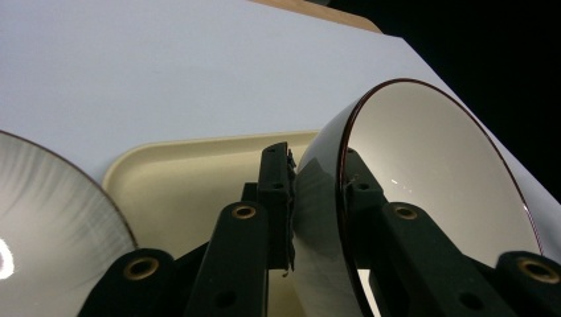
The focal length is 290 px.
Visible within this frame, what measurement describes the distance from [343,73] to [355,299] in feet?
1.155

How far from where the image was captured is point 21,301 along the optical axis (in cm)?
11.6

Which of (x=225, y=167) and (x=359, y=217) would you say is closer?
(x=359, y=217)

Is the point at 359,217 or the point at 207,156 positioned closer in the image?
the point at 359,217

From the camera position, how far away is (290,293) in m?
0.172

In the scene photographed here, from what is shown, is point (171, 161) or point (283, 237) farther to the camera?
point (171, 161)

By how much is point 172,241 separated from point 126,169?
4.9 centimetres

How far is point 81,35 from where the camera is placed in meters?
0.220

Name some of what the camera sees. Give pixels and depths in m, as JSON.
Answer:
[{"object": "plate", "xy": [40, 245], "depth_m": 0.126}, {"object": "bowl", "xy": [424, 172], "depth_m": 0.181}]

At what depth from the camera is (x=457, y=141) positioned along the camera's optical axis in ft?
0.558

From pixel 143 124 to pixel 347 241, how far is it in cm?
17.2

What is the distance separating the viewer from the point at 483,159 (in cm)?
16.8

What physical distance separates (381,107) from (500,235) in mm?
99

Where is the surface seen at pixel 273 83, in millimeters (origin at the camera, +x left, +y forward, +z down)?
(8, 294, -77)

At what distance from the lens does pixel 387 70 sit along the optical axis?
1.501 feet

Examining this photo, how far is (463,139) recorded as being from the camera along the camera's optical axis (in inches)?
6.64

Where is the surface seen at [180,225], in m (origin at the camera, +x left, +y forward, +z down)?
(0.058, 0.165, 0.038)

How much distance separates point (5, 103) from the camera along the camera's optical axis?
0.164 metres
